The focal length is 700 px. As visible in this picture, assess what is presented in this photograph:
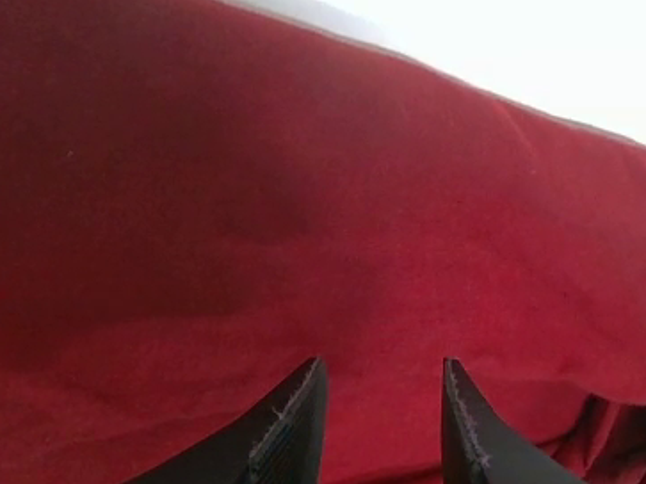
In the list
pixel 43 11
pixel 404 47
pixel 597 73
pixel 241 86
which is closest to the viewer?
pixel 43 11

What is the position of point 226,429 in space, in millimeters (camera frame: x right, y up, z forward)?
(-14, -28, 103)

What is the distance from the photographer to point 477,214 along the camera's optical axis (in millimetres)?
181

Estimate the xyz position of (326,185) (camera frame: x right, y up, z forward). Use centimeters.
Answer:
(0.1, 1.2, 15.1)

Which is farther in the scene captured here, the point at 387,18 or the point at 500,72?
the point at 500,72

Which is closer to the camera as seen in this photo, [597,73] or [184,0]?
[184,0]

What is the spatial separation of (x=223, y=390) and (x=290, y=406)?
5.6 centimetres

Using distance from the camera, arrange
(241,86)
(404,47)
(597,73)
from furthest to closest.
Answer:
(597,73), (404,47), (241,86)

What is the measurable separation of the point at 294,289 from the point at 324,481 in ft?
0.264

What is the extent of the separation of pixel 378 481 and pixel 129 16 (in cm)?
16.8

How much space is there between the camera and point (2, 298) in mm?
126

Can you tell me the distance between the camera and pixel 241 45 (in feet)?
0.421

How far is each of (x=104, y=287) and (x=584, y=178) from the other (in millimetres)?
137

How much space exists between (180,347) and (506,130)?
0.094 m

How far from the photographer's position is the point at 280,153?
14.2cm

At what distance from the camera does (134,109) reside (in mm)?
124

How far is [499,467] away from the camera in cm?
8.5

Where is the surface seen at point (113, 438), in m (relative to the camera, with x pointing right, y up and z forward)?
(-0.046, -0.043, 0.157)

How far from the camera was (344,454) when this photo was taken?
210 mm

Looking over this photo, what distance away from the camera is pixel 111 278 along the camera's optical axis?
13.6 centimetres

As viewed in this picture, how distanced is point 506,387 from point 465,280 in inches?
2.70

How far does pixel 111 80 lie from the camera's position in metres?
0.120

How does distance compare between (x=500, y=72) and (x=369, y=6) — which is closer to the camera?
(x=369, y=6)
